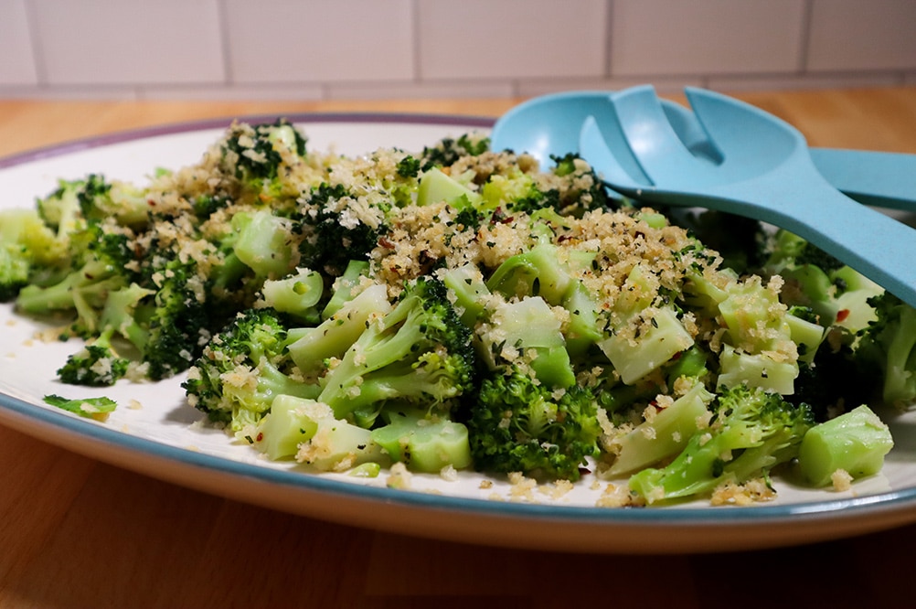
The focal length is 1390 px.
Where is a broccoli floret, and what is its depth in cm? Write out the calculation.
Pixel: (730, 445)
Opposite edges: (640, 495), (805, 405)
Size in the image = sqrt((805 - 640)**2 + (495 - 405)**2) = 188 px
True size ~ 5.0 cm
Depth = focal length * true size / size in the image = 1390 * 5.0 / 188 = 37.0 cm
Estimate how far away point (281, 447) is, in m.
0.38
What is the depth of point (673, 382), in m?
0.39
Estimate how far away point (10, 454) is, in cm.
42.8
